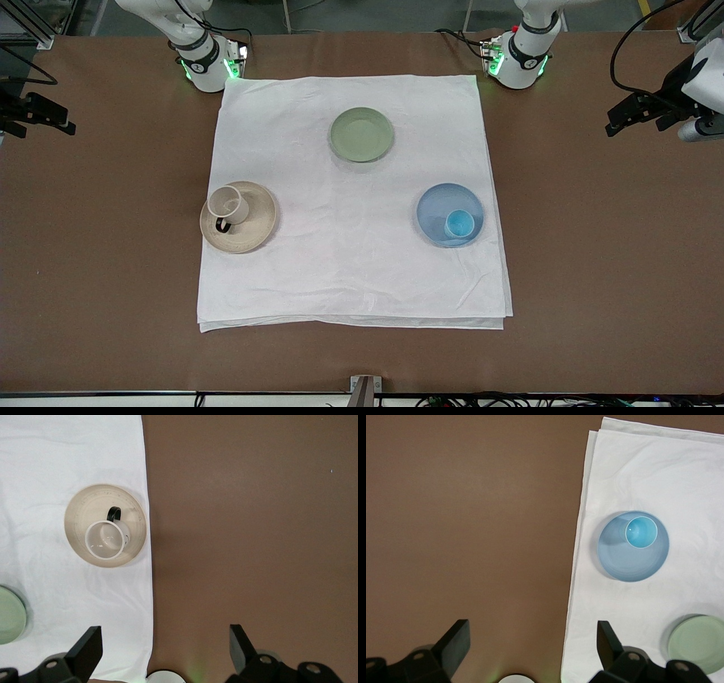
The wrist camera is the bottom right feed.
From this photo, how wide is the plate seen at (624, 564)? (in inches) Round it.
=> about 8 inches
